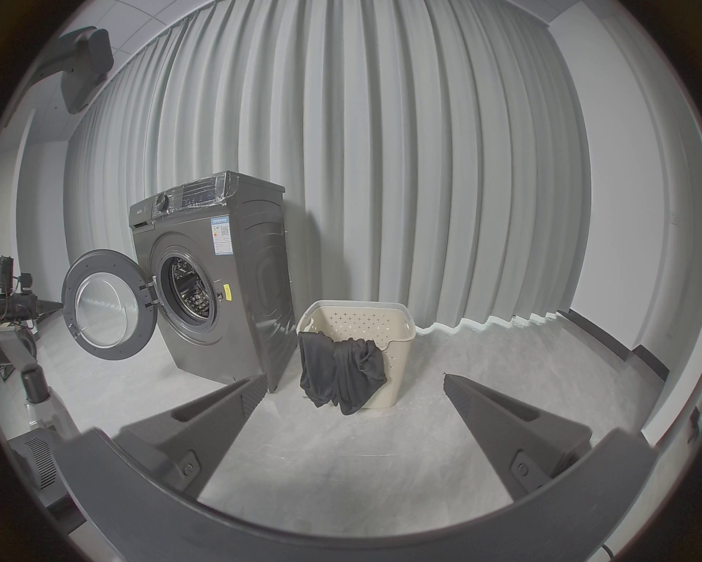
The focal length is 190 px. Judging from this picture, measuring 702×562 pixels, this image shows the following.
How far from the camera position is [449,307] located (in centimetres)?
110.9

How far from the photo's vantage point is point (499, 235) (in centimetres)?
93.4

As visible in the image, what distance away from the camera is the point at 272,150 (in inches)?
34.47

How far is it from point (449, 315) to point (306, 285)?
3.001 feet

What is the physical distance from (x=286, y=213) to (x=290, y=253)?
219 mm

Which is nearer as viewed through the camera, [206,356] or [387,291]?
[206,356]

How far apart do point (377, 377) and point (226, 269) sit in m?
0.56

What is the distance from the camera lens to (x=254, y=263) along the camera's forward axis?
59.8 cm

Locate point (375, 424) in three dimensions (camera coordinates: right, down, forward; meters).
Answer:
(0.088, 0.524, 0.589)

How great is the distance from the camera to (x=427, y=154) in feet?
2.72

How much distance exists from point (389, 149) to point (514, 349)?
4.403ft

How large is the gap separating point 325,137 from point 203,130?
816 mm

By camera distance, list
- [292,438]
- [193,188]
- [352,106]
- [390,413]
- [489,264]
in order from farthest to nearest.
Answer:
[489,264], [352,106], [390,413], [292,438], [193,188]

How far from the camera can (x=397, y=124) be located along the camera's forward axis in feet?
2.52

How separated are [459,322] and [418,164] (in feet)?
3.25

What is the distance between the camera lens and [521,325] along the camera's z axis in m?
1.11

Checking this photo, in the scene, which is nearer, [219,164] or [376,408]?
[376,408]

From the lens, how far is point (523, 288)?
3.445ft

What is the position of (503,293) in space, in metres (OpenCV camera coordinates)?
(1.038, 0.085, 1.084)

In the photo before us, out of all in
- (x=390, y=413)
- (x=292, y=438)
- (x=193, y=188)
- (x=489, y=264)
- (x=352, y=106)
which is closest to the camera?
(x=193, y=188)

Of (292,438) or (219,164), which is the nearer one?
(292,438)

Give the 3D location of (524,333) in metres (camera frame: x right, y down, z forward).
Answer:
(1.207, 0.369, 1.017)

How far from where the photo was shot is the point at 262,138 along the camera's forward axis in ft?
2.75
